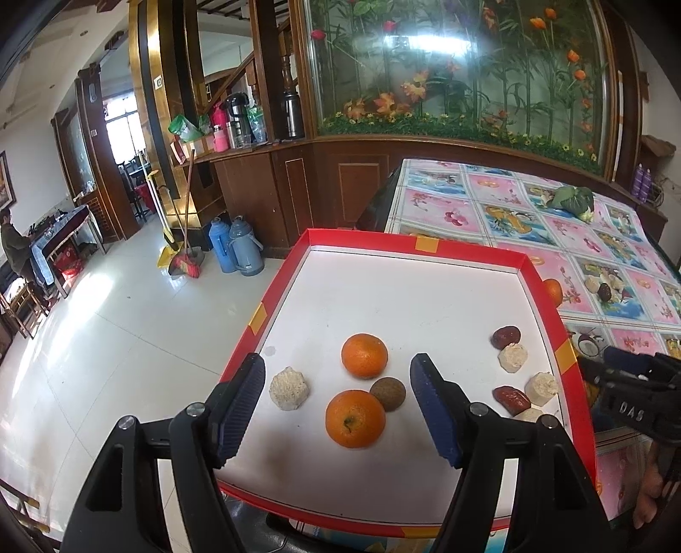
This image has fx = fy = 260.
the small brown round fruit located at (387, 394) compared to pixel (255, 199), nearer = The small brown round fruit located at (387, 394).
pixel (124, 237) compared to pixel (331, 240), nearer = Pixel (331, 240).
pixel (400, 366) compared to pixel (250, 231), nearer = Pixel (400, 366).
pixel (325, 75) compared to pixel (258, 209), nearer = Pixel (325, 75).
